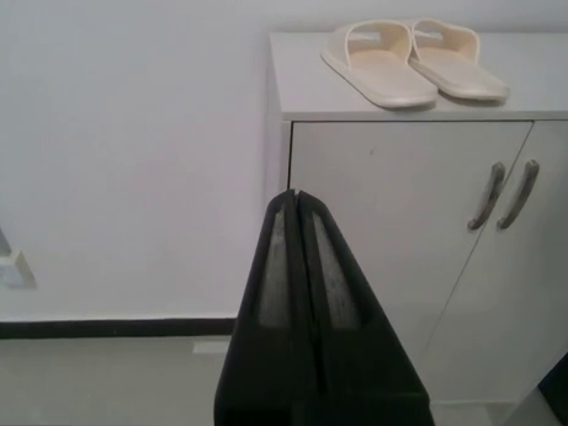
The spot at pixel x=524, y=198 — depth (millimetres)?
roughly 525 mm
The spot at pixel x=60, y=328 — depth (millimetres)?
roughly 1036 mm
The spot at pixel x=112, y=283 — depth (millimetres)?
roughly 971 mm
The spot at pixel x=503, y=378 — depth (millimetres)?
roughly 860 mm
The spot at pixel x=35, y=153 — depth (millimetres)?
roughly 749 mm
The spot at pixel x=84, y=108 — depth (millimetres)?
roughly 712 mm
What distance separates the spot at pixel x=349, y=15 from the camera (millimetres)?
roughly 683 mm
